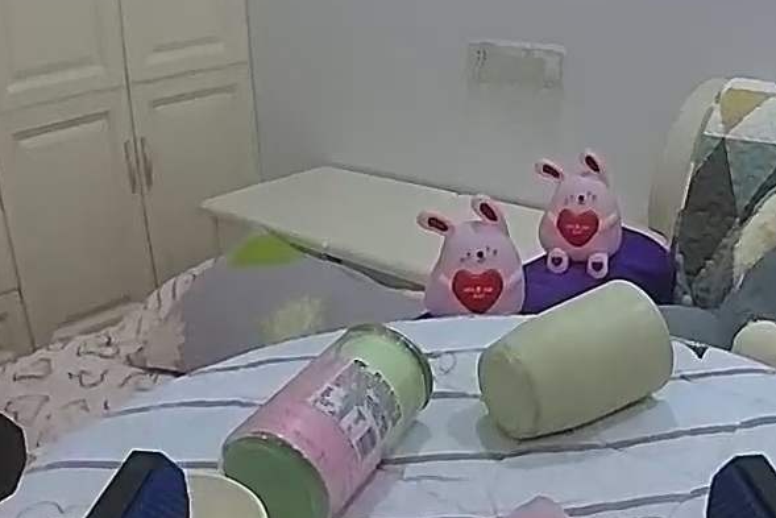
Is the green cup at x=579, y=361 neither left of the centre nor in the exact middle of the photo?

yes

Starting from the centre of the picture, which direction leads away from the green cup at x=579, y=361, left or right?

left

